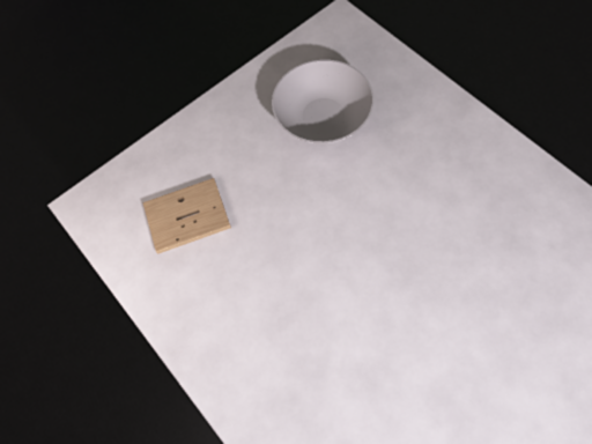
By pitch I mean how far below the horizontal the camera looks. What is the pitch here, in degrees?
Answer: 65
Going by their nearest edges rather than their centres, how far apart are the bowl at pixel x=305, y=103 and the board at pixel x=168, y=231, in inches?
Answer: 5.4
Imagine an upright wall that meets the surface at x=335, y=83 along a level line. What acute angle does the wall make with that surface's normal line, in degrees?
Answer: 44
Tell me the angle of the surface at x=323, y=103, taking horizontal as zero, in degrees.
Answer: 1
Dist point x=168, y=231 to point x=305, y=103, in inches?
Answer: 12.8
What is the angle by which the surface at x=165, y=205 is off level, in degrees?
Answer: 0
